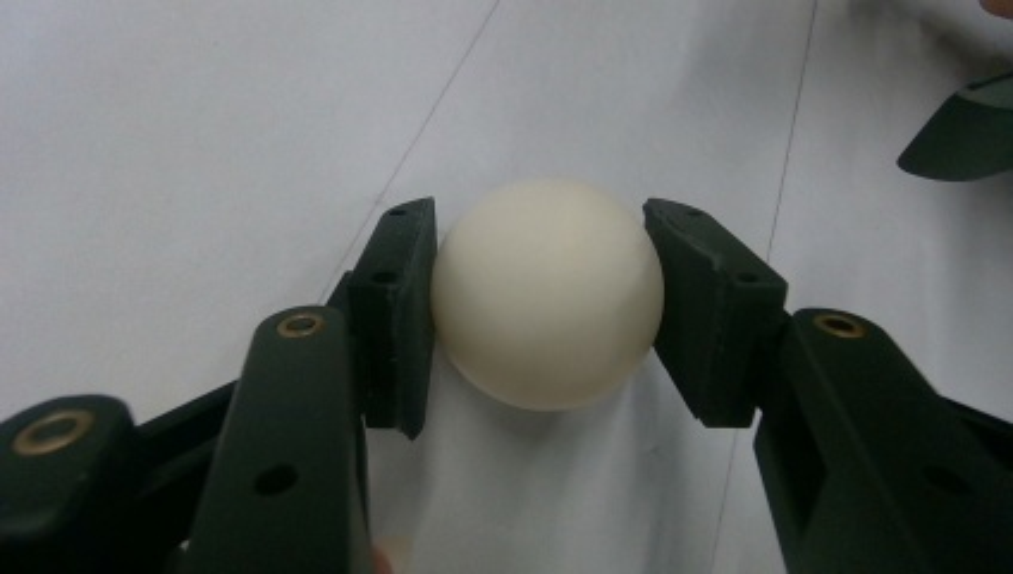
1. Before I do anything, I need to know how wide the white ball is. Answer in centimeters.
Roughly 3.4 centimetres.
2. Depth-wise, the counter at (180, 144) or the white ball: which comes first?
The white ball.
